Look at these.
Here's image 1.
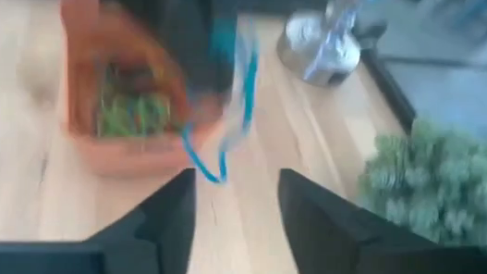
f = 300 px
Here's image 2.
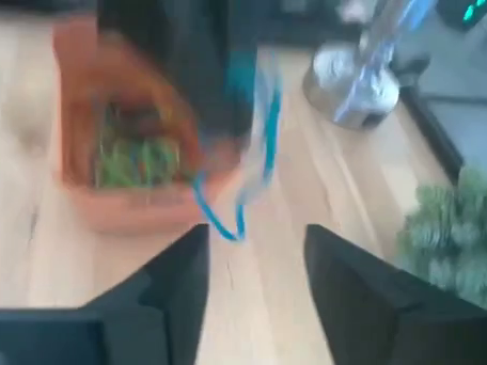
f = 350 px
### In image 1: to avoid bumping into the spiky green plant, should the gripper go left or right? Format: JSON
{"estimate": "left"}

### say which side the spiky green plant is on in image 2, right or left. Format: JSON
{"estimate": "right"}

